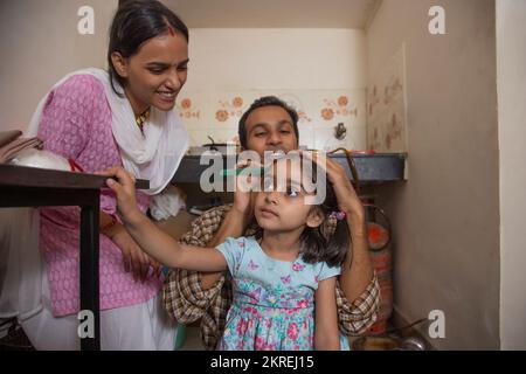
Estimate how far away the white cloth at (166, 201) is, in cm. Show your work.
Edges: (149, 215), (182, 193)
True size ~ 13.9 cm
Apparent size = sqrt((182 - 149)**2 + (215 - 193)**2) = 40 px
Focal length ~ 340 px
Distance from the camera = focal length * true size / apparent size = 340 * 13.9 / 40 = 118.2 cm
